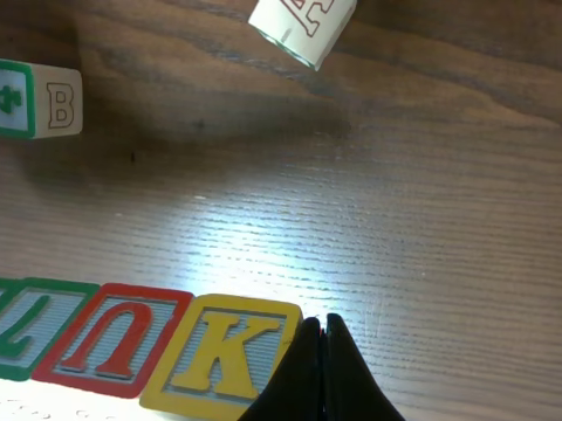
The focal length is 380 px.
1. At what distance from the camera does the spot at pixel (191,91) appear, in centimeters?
approx. 17.8 centimeters
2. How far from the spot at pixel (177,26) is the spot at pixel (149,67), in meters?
approx. 0.022 meters
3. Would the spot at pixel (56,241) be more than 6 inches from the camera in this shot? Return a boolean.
true
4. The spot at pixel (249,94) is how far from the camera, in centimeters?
approx. 17.5 centimeters
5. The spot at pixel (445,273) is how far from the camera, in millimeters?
approx. 184 millimeters
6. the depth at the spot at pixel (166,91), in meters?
approx. 0.180 meters
